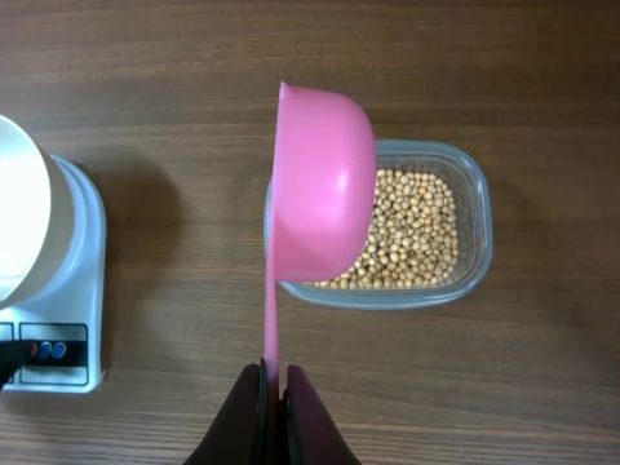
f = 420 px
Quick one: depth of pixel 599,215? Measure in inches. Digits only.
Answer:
14.7
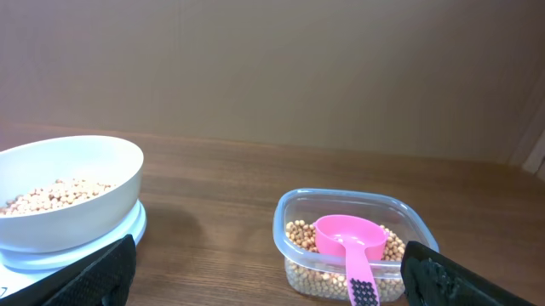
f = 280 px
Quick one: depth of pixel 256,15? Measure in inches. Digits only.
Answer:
20.7
